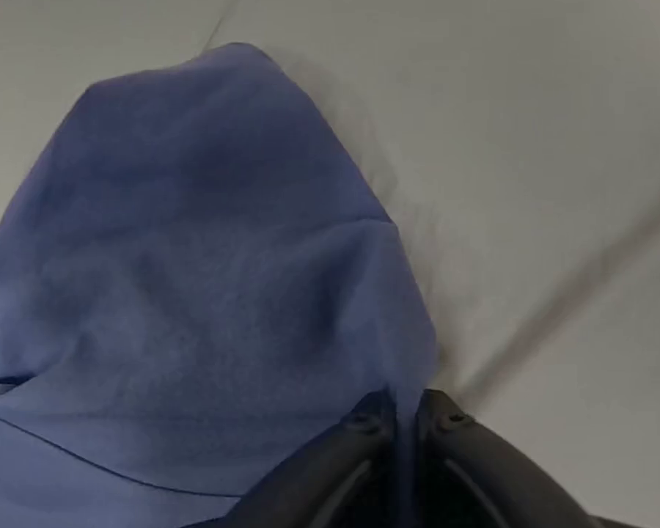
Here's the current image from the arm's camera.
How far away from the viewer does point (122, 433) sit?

13.1 centimeters

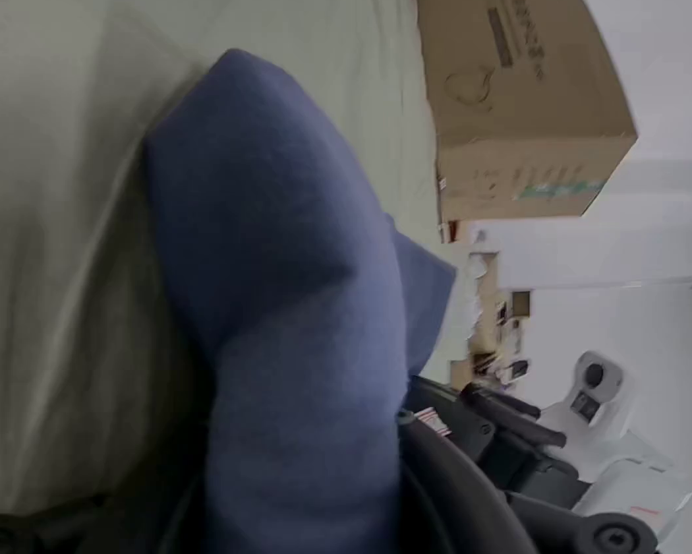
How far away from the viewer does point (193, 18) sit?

7.8 centimeters

